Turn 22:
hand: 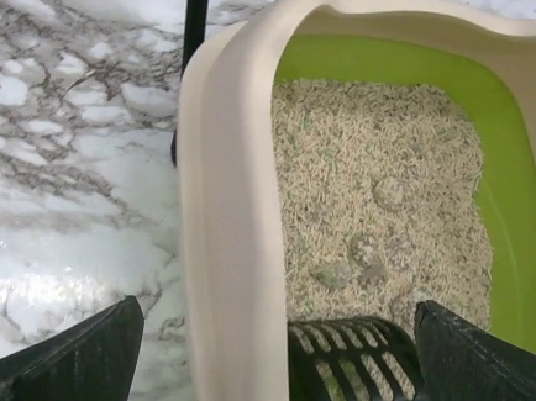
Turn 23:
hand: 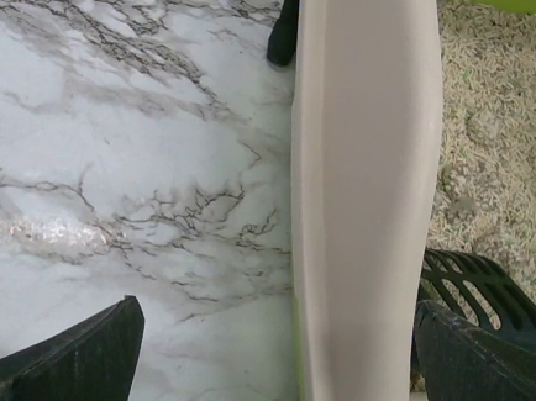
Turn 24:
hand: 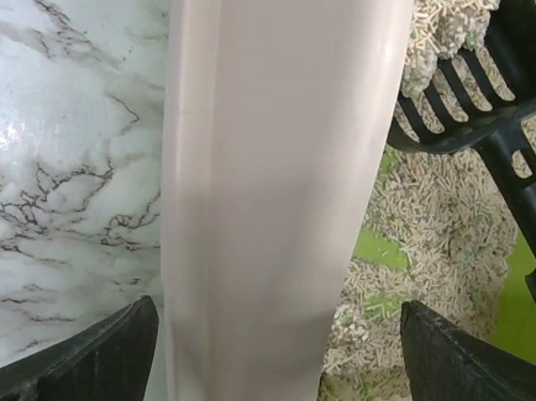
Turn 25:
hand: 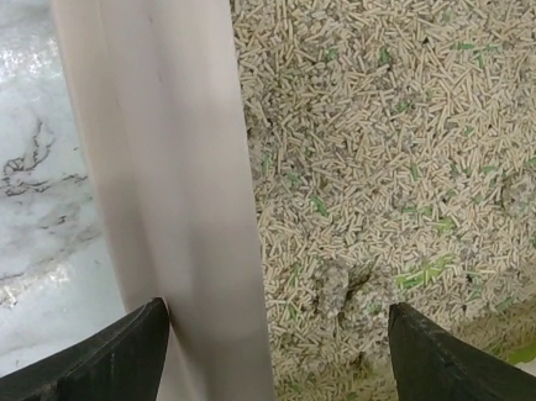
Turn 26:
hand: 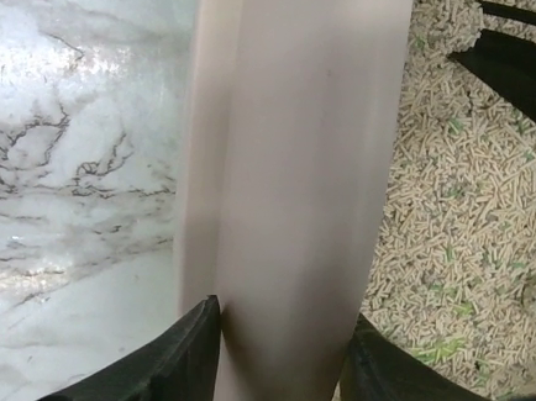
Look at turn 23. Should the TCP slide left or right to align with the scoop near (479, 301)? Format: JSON {"value": "right"}
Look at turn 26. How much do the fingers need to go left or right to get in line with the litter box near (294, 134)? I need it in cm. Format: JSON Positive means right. {"right_cm": 0.6}
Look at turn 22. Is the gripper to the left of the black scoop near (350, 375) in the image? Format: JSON {"value": true}
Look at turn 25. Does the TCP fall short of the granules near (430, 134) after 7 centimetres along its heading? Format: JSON {"value": true}
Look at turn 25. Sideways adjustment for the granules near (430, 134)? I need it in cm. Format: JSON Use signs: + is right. {"right_cm": 7.5}
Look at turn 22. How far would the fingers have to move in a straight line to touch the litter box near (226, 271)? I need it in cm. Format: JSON {"value_cm": 10.2}
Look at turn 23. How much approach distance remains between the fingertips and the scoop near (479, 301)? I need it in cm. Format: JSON {"value_cm": 7.5}
